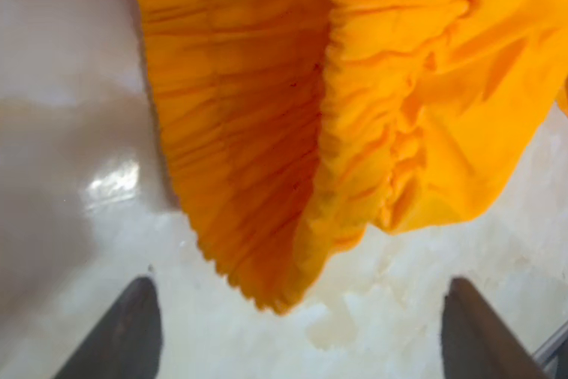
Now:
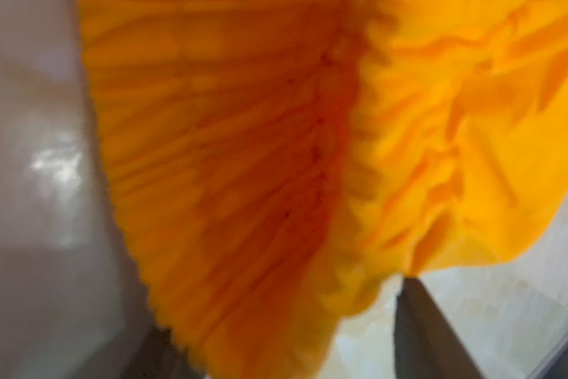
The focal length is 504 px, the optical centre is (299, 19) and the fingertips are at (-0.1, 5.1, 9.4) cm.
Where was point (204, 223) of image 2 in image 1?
[234, 189]
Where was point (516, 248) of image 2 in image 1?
[478, 209]
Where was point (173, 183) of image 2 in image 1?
[210, 161]
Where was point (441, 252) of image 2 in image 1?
[412, 209]
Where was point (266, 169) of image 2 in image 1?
[278, 151]
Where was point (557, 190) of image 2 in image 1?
[507, 162]
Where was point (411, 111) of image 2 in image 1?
[361, 100]
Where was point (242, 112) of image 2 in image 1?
[258, 109]
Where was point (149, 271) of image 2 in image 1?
[197, 222]
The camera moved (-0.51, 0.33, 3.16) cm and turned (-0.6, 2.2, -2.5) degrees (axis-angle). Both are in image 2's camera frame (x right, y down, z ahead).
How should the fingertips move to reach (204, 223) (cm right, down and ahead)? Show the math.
Same point in image 1: (234, 189)
Lens distortion: small
With the camera's turn undone = (234, 189) rotated by (0.6, -2.2, 2.5) degrees = (207, 181)
Shift in y = 181 − 223 = -42 px
Pixels from centre = 181 − 19 = 162 px
Depth = (focal length × move down − pixels from centre × move ahead) / shift = (504 × 0.33 − 162 × 3.16) / (-42) = (166.32 − 511.92) / (-42) = -345.6 / (-42) = 8.2 cm
Right of the camera ≈ -1.6 cm
Down from the camera ≈ 3.1 cm
Offset = (right, down, depth) − fingertips = (-1.6, 3.1, 8.2) − (-0.1, 5.1, 9.4) = (-1.5, -2.0, -1.2) cm
Would the fingertips close on that exact spot? no
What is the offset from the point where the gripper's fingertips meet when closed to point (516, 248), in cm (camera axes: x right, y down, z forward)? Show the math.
Same point in image 1: (478, 209)
Lens distortion: small
With the camera's turn undone = (478, 209) rotated by (0.6, -2.2, 2.5) degrees = (448, 208)
Shift in x = 448 − 516 = -68 px
Pixels from centre = 448 − 299 = 149 px
Depth = (focal length × move right − pixels from centre × move ahead) / shift = (504 × (-0.51) − 149 × 3.16) / (-68) = (-257.04 − 470.84) / (-68) = -727.88 / (-68) = 10.7 cm
Right of the camera ≈ 4.6 cm
Down from the camera ≈ 4.6 cm
Offset = (right, down, depth) − fingertips = (4.6, 4.6, 10.7) − (-0.1, 5.1, 9.4) = (4.7, -0.5, 1.3) cm
Would the fingertips close on that exact spot? maybe
